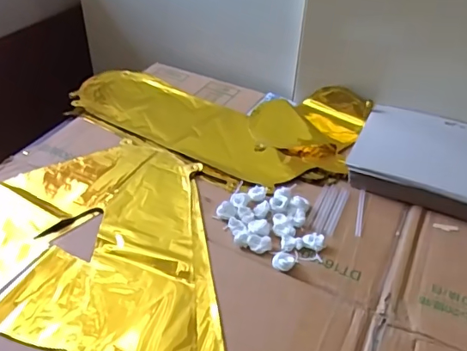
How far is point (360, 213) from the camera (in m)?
0.554
